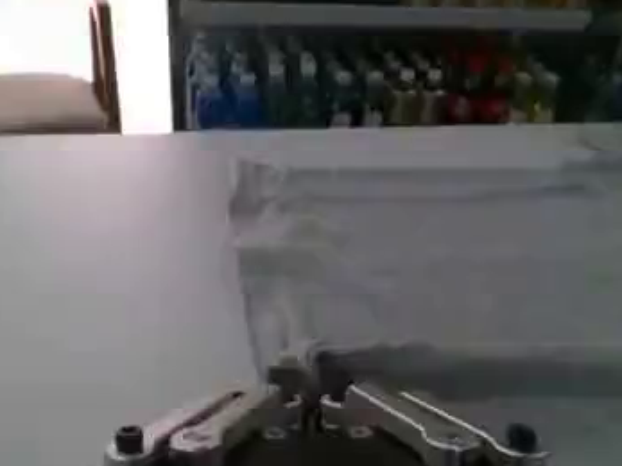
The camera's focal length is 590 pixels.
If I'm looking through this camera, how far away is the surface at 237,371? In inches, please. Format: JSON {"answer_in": 11.6}
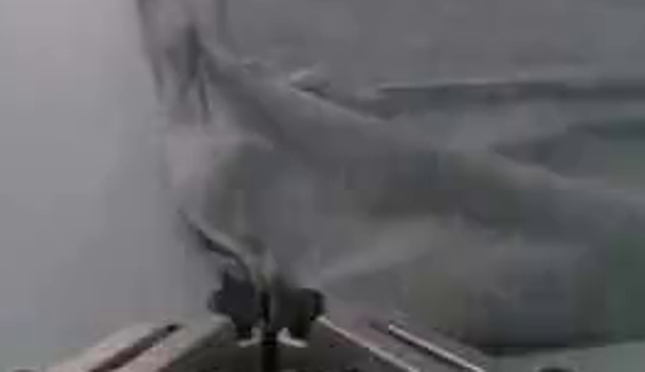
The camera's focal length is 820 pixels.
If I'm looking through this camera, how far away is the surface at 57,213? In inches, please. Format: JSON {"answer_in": 10.2}
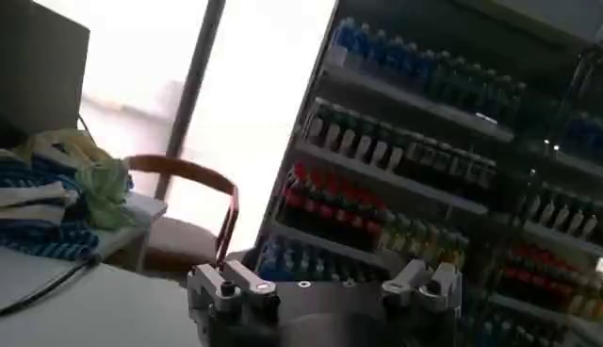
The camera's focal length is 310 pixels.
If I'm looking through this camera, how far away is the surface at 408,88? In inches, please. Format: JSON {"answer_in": 52.6}
